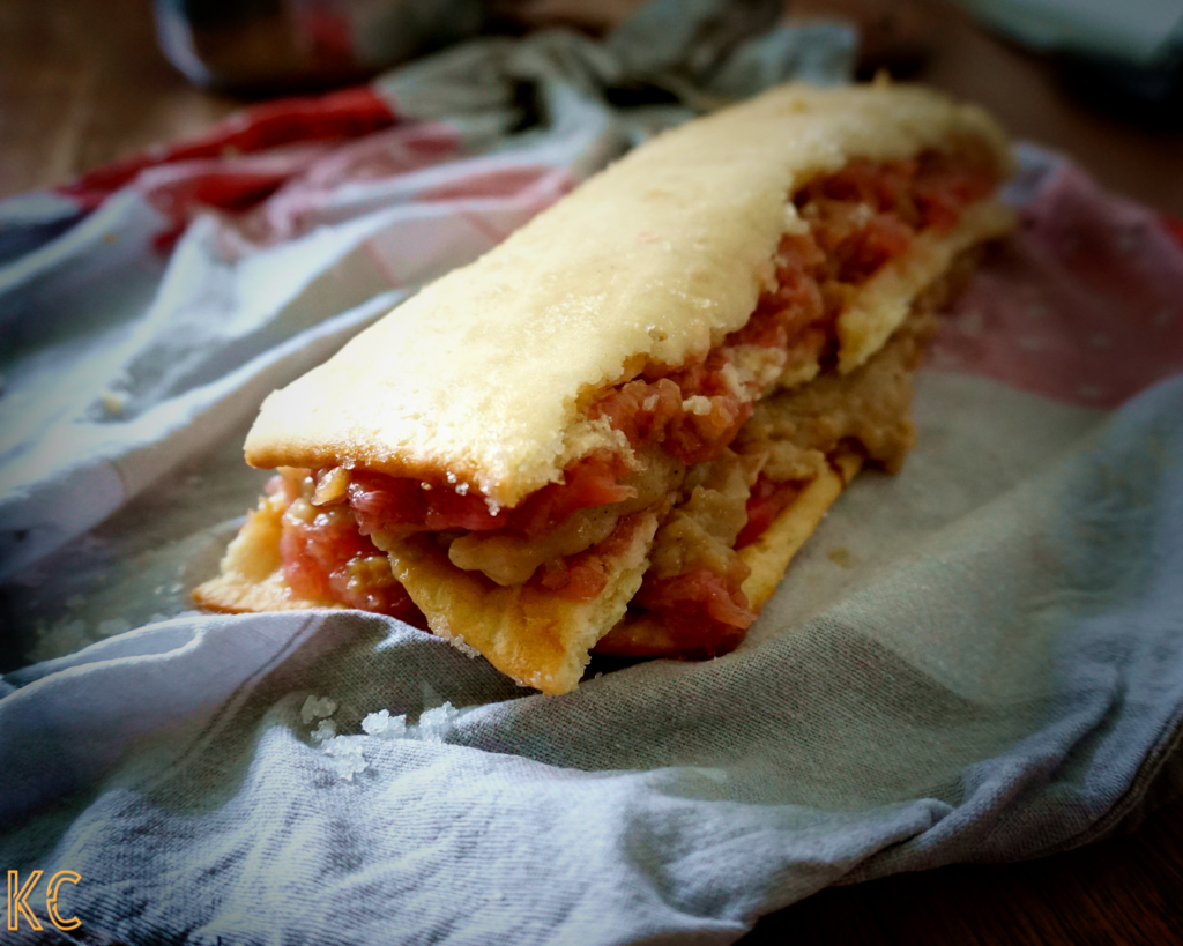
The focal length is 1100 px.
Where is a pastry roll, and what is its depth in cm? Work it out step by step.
Location: (633, 392)
Edges: (231, 610), (1005, 143)
Size in the image = √((1005 − 231)² + (610 − 143)²) = 904 px
Real size ≈ 16.4 cm
Distance = focal length × real size ÷ size in the image = 1100 × 16.4 ÷ 904 = 20.0 cm
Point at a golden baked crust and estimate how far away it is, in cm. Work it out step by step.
Location: (601, 297)
Edges: (252, 462), (974, 107)
Size in the image = √((974 − 252)² + (462 − 107)²) = 805 px
Real size ≈ 14.6 cm
Distance = focal length × real size ÷ size in the image = 1100 × 14.6 ÷ 805 = 20.0 cm
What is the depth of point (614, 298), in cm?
19.4
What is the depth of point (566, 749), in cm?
17.8
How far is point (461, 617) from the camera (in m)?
0.182
